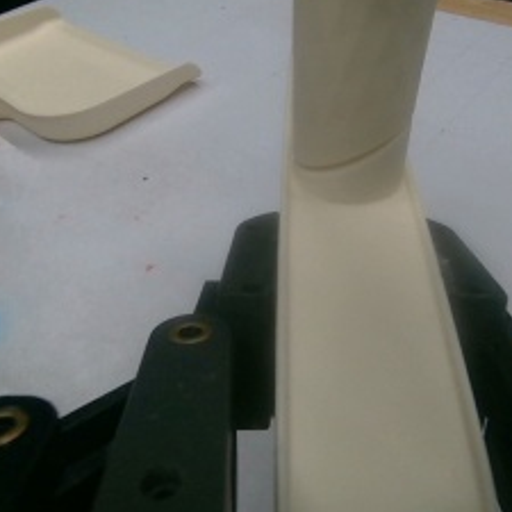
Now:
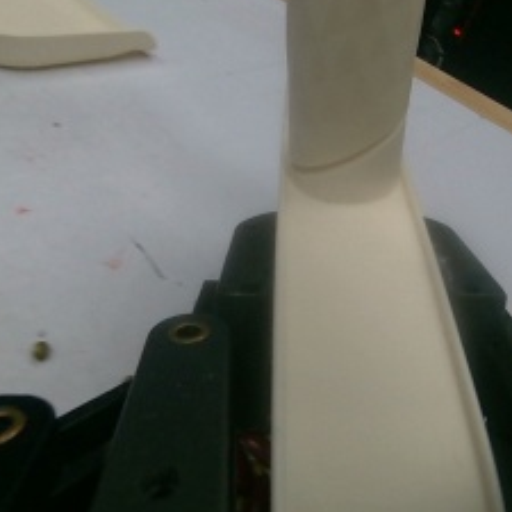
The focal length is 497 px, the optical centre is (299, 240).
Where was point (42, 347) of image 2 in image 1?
hidden
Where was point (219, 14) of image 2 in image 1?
[242, 18]
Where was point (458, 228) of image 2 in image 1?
out of view
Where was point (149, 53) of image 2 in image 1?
[197, 81]
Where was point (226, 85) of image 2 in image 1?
[275, 87]
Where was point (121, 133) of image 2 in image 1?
[202, 167]
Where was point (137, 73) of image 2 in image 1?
[193, 105]
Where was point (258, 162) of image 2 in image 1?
hidden
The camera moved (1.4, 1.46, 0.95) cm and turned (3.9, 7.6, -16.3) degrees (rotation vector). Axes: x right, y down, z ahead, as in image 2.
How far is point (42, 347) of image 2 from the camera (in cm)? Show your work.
In image 1: hidden, so can't triangulate
Depth: about 15.1 cm
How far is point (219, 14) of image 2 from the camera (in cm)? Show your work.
In image 1: (242, 18)
Lens distortion: small
With the camera's turn undone = (242, 18) rotated by (-3.9, -7.6, 16.3) degrees = (237, 38)
Shift in y = 38 - 14 = 24 px
Pixels from centre = 38 - 240 = -202 px
Depth = (focal length * move down - pixels from centre * move ahead) / shift = (497 * 1.46 - (-202) * 0.95) / 24 = (725.62 - (-191.9)) / 24 = 917.52 / 24 = 38.2 cm
